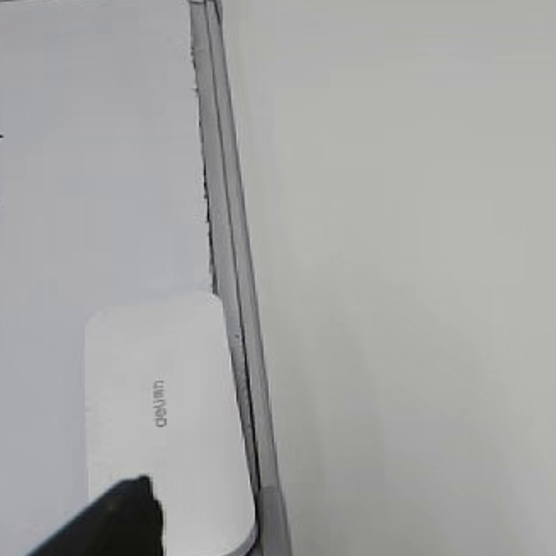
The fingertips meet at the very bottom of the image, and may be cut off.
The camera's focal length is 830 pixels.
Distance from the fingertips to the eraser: twenty-five centimetres.
